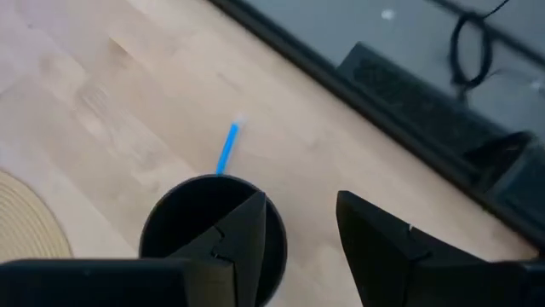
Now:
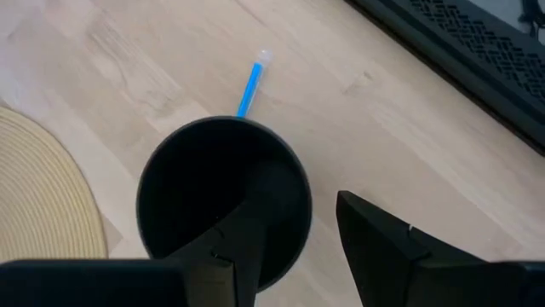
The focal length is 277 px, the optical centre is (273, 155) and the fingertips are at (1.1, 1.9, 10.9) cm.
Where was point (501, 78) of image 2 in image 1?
[429, 136]
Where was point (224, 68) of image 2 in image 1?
[205, 129]
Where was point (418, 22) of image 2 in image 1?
[365, 94]
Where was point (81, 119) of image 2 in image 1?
[63, 173]
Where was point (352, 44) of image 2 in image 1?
[314, 109]
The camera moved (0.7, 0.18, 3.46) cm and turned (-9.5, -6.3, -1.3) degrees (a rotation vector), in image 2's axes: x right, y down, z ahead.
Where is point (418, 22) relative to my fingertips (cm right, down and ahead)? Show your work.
In image 1: (365, 94)
Lens distortion: small
With the camera's turn undone = (365, 94) rotated by (9.5, 6.3, 1.3) degrees = (408, 42)
Parallax in y = 42 - 22 = 20 px
Pixels from centre = 42 - 155 = -113 px
Depth = (focal length × move down - pixels from centre × move ahead) / parallax = (277 × 0.18 - (-113) × 3.46) / 20 = (49.86 - (-390.98)) / 20 = 440.84 / 20 = 22.0 cm
Right of the camera ≈ 11.6 cm
Down from the camera ≈ -10.7 cm
From the fingertips = (right, down, depth) - fingertips = (11.6, -10.7, 22.0) - (1.1, 1.9, 10.9) = (10.5, -12.6, 11.1) cm
Between the fingers? no
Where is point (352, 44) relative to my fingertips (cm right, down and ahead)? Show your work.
In image 1: (314, 109)
Lens distortion: small
With the camera's turn undone = (314, 109) rotated by (9.5, 6.3, 1.3) degrees = (350, 60)
Parallax in y = 60 - 44 = 16 px
Pixels from centre = 60 - 155 = -95 px
Depth = (focal length × move down - pixels from centre × move ahead) / parallax = (277 × 0.18 - (-95) × 3.46) / 16 = (49.86 - (-328.7)) / 16 = 378.56 / 16 = 23.7 cm
Right of the camera = (x - centre x) × depth / focal length = (352 - 273) × 23.7 / 277 = 6.8 cm
Down from the camera = (y - centre y) × depth / focal length = (44 - 155) × 23.7 / 277 = -9.5 cm
From the fingertips = (right, down, depth) - fingertips = (6.8, -9.5, 23.7) - (1.1, 1.9, 10.9) = (5.7, -11.4, 12.8) cm
Between the fingers? no
